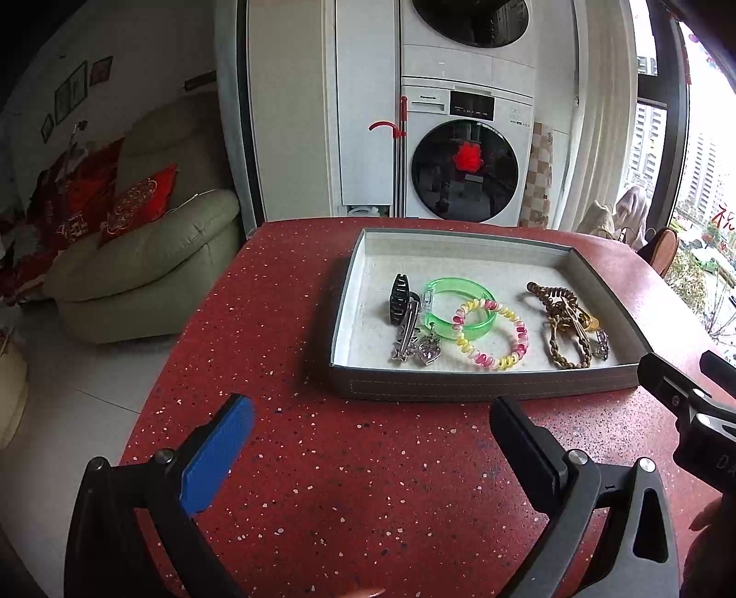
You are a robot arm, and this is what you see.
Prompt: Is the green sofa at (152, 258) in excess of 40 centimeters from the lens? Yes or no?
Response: yes

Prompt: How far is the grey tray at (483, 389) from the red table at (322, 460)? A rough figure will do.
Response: roughly 11 centimeters

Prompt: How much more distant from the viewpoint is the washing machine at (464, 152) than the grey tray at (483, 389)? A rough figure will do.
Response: roughly 85 centimeters

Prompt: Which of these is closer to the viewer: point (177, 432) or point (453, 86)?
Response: point (177, 432)

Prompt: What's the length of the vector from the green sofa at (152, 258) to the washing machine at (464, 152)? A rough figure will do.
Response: roughly 124 centimeters

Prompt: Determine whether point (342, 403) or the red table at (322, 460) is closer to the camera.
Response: the red table at (322, 460)

